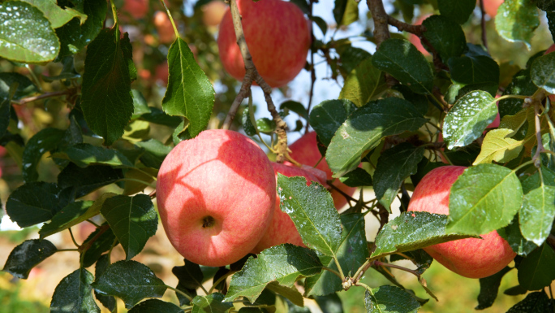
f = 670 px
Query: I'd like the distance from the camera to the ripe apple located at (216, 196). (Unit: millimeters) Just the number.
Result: 423
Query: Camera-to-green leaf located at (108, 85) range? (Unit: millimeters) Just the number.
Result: 428
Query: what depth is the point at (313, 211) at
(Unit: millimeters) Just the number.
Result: 407
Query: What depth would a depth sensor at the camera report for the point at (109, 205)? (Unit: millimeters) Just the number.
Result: 442
